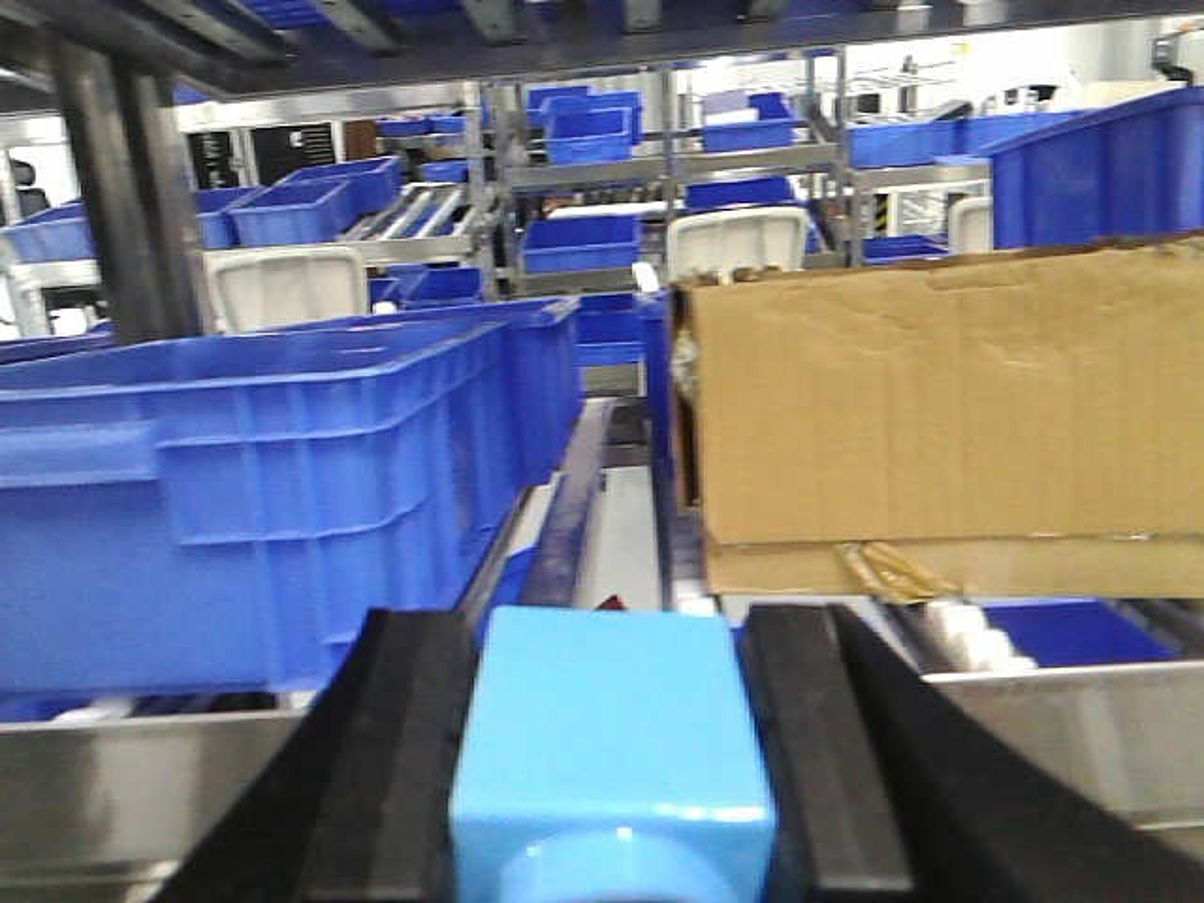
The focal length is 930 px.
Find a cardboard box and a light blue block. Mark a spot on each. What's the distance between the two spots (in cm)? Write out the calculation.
Cardboard box: at (941, 412), depth ≈ 50.8 cm
Light blue block: at (610, 725), depth ≈ 8.9 cm
Difference across the image ≈ 18.7 cm
Depth difference = 50.8 - 8.9 = 41.9 cm
Straight-line distance = √(difference across the image² + depth difference²) = √(18.7² + 41.9²) = 45.9 cm
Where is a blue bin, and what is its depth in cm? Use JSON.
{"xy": [245, 510], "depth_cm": 42.7}
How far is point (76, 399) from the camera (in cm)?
42.7
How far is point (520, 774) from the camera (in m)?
0.083
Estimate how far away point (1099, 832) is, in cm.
7.2
